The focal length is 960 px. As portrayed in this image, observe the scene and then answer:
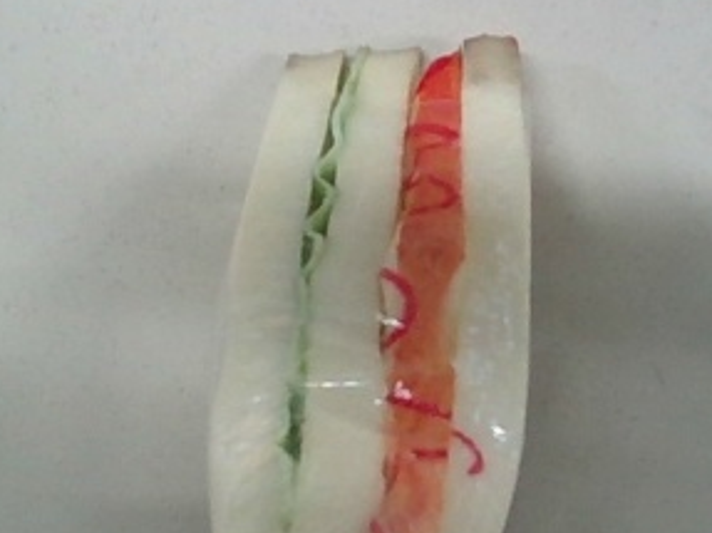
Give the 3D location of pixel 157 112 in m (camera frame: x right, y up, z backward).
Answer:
(-0.041, 0.031, -0.206)

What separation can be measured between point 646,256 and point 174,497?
0.122 metres

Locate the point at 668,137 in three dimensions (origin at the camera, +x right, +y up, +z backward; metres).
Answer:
(0.066, 0.027, -0.199)

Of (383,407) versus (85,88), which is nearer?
(383,407)

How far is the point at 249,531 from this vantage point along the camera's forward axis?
12.8cm

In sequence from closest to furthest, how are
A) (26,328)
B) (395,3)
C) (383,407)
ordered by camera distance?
(383,407)
(395,3)
(26,328)

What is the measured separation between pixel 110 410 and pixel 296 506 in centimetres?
10.7

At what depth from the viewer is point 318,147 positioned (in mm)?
172

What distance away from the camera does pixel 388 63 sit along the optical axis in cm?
19.0

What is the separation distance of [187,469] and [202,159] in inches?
2.87

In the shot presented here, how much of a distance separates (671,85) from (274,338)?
10.5 centimetres

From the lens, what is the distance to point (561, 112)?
0.200 metres

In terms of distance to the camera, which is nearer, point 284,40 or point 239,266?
point 239,266

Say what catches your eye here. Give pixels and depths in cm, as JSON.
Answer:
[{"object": "sandwich", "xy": [368, 400], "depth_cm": 13.6}]

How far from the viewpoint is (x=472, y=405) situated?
13.7 centimetres

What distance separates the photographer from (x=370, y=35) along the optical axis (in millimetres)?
199

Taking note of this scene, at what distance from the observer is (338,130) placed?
17.4cm

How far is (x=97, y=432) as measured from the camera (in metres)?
0.225
